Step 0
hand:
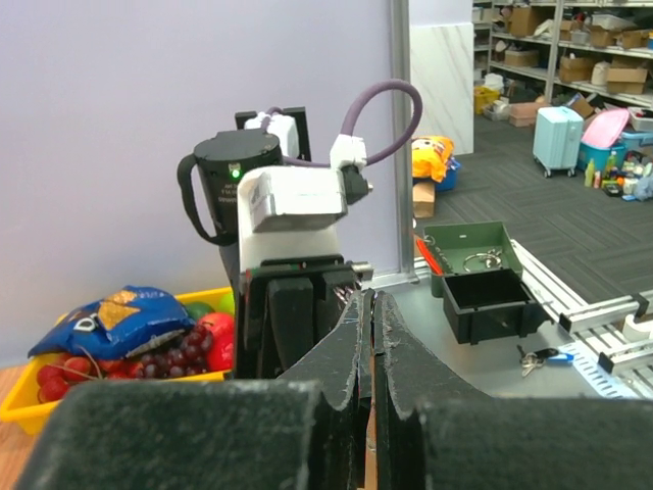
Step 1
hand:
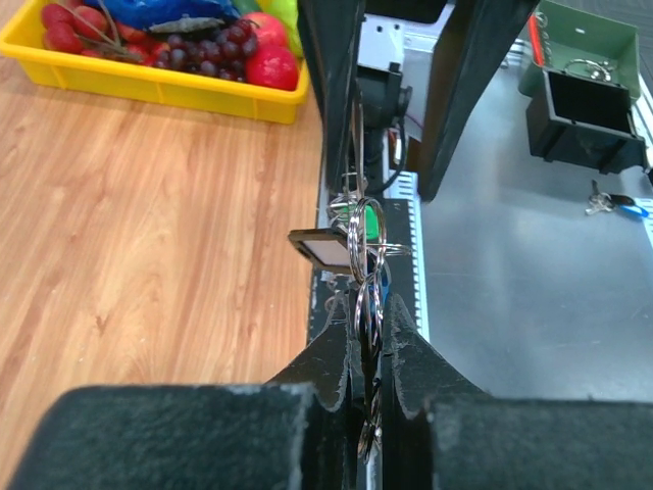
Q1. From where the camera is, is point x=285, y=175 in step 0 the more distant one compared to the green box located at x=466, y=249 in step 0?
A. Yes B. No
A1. B.

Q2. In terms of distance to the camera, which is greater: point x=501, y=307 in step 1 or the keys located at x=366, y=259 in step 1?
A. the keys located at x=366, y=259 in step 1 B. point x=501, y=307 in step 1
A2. B.

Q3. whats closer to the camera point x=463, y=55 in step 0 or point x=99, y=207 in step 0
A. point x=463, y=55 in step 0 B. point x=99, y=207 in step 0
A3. B.

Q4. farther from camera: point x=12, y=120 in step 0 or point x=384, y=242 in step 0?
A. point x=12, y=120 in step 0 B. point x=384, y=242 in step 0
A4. B.

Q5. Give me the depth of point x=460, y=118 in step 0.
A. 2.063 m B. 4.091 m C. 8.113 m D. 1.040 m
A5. B.

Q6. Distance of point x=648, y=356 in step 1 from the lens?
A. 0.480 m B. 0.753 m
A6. A.

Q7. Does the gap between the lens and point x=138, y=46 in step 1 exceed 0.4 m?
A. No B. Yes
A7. B.

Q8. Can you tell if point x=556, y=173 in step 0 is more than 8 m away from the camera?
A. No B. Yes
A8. A.

